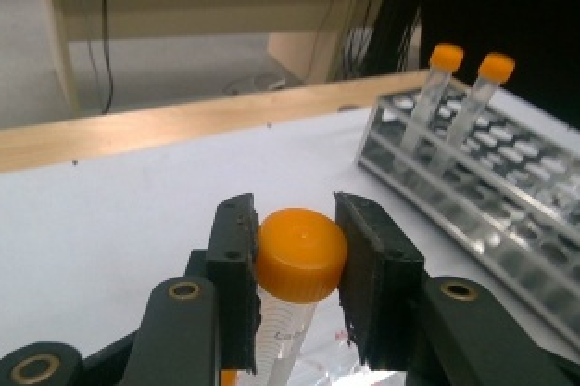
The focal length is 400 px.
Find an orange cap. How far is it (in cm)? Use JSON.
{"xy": [301, 257], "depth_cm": 9.1}
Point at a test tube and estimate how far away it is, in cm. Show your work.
Pixel: (449, 54)
Opposite edges: (413, 151), (451, 45)
Size in pixels = sqrt((451 - 413)^2 + (151 - 45)^2) = 113 px
Real size: about 8.7 cm
Depth = focal length * real size / size in pixels = 400 * 8.7 / 113 = 30.8 cm
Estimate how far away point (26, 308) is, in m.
0.24
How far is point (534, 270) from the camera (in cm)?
28.3
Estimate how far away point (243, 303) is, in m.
0.08
